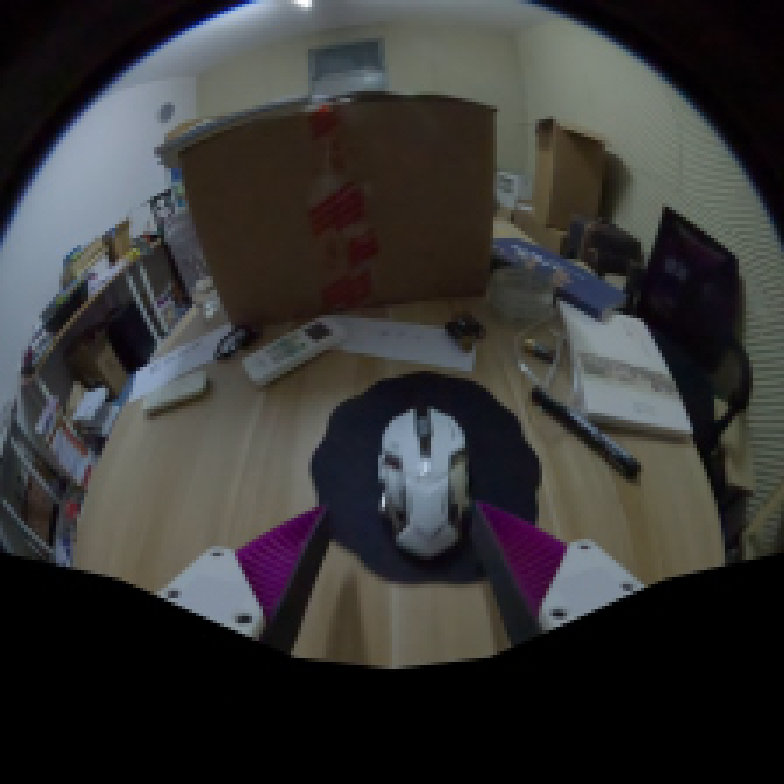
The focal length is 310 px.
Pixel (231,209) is 19.4 centimeters above the tabletop.
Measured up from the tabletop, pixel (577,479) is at 0.0 centimeters.
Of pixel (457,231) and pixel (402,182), pixel (457,231) is lower.
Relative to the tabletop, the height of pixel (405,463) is 3.7 centimeters.
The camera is 23.1 centimeters above the tabletop.
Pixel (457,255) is 7.3 centimeters above the tabletop.
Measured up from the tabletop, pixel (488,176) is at 19.6 centimeters.
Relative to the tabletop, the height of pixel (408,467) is 3.8 centimeters.
